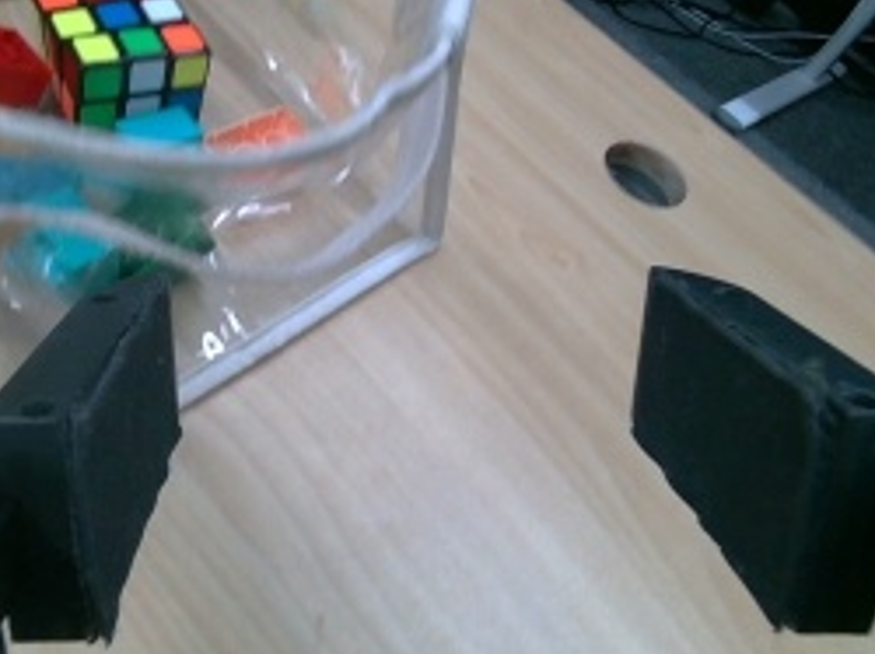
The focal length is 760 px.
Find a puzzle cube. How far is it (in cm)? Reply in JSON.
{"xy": [124, 40], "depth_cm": 30.2}
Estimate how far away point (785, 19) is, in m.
1.904
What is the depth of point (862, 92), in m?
1.816
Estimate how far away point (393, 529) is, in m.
0.271
